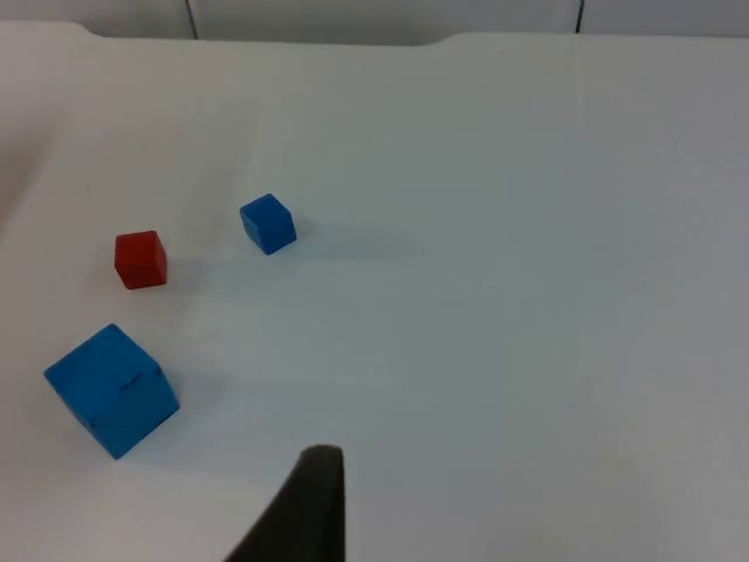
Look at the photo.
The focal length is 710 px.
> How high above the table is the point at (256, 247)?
0 millimeters
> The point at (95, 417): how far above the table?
46 millimeters
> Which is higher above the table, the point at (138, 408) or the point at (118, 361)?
The point at (118, 361)
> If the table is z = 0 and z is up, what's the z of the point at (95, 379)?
49 millimeters
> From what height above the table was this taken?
384 millimeters
